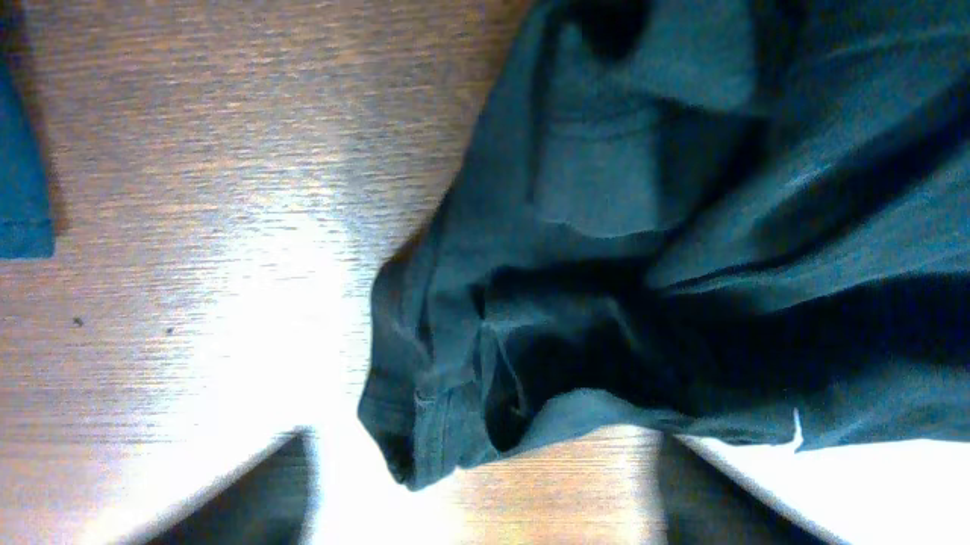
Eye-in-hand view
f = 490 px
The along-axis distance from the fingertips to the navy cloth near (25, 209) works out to 4.6 centimetres.
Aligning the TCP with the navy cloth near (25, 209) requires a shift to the left.
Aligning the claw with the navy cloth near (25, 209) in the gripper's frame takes 11.5 centimetres left and 3.3 centimetres up.
